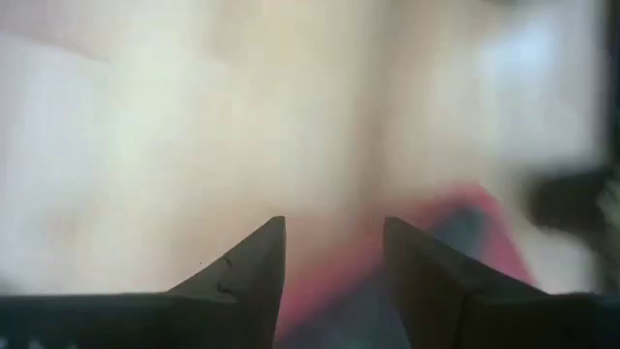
Q: Which is the more distant of pixel column 557, row 48 and pixel column 50, row 36?
A: pixel column 557, row 48
Q: how far away is pixel column 231, row 115 from the camera in this shot
In centimetres, please.
A: 23.4 centimeters
Q: What is the Euclidean distance between pixel column 50, row 36 and pixel column 481, row 111 in centimetres?
A: 35.3 centimeters
Q: Would pixel column 261, row 174 be more than 50 centimeters from the camera in this shot? Yes or no?
A: no
Q: Tell me the distance from the viewpoint to pixel column 481, row 111. In centimetres, please.
A: 30.4 centimeters
